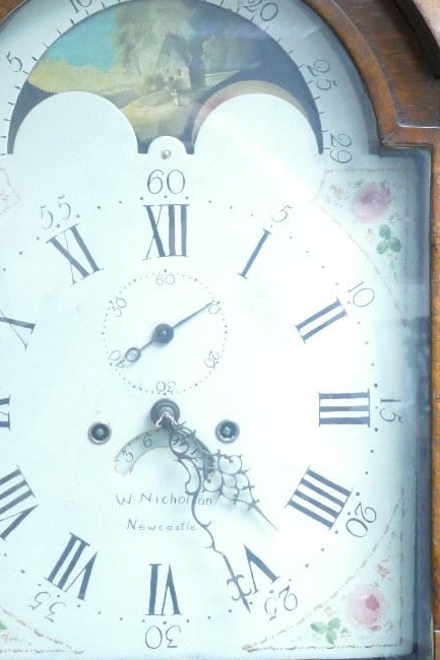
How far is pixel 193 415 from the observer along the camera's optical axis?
750mm

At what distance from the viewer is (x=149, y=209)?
2.41 ft

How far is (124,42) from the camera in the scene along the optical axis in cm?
72

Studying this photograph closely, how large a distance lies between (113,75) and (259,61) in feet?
0.35

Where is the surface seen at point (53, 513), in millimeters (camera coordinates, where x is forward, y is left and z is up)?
(751, 117, -126)

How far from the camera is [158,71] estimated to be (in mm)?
728

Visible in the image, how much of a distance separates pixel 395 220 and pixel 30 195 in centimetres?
26

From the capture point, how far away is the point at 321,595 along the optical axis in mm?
766

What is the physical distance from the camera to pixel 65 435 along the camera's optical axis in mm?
746

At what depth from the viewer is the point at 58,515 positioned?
2.46 ft

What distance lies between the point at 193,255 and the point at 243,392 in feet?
0.34

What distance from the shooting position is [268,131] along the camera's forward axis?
2.42 feet

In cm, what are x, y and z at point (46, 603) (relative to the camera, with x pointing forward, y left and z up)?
(75, 12, -19)

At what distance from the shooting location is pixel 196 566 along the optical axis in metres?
0.76

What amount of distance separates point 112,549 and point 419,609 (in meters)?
0.21

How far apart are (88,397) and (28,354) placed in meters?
0.05

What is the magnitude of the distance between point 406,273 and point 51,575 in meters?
0.33

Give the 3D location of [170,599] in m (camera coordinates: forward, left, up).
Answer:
(0.76, 0.04, -0.18)
